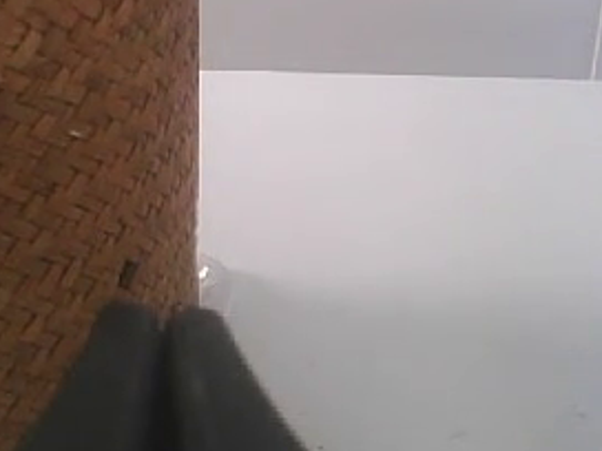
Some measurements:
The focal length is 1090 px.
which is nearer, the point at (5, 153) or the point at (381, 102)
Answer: the point at (5, 153)
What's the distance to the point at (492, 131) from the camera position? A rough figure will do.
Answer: about 66 cm
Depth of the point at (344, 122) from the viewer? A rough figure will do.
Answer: about 67 cm
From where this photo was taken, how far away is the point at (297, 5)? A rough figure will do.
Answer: about 97 cm
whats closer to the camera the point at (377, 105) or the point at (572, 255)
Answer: the point at (572, 255)
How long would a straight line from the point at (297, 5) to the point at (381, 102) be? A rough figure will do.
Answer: about 30 cm
